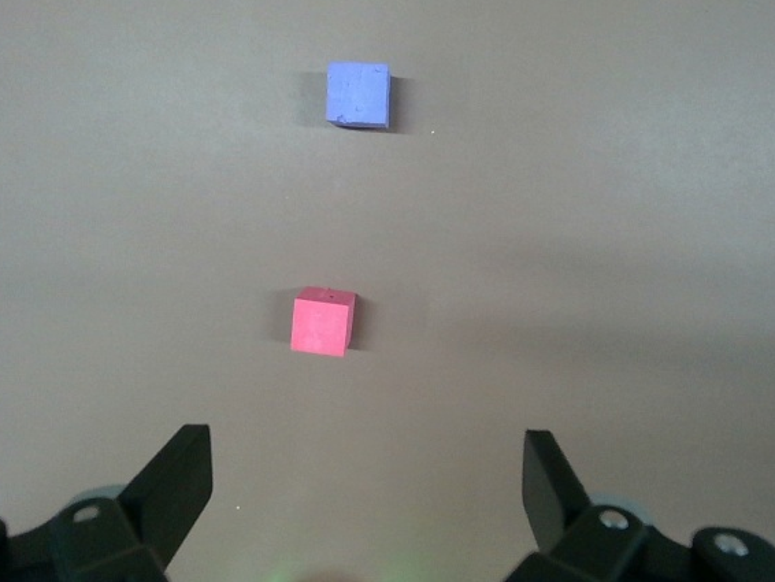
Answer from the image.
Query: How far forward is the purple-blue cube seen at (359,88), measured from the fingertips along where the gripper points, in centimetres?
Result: 39.2
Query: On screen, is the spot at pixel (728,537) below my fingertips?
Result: yes
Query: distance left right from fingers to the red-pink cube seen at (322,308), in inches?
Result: left: 3.0
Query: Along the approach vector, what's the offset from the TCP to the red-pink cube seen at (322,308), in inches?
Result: 16.1
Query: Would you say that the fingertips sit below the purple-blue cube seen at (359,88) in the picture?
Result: yes
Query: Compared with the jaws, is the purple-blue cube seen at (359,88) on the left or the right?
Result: left
